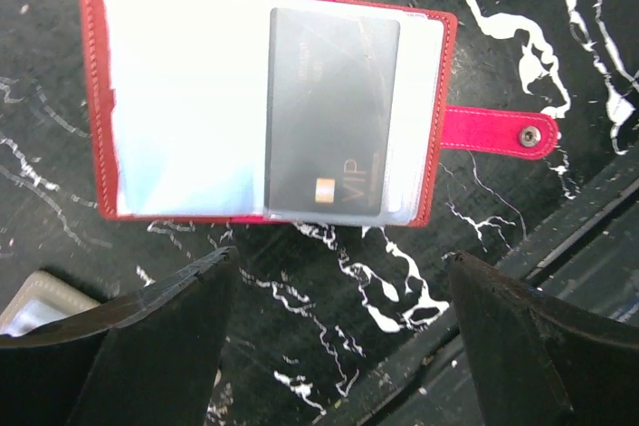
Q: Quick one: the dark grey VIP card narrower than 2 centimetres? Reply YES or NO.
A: NO
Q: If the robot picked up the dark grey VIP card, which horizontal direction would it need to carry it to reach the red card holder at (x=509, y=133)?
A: Right
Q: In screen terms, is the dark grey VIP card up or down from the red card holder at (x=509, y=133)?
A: Up
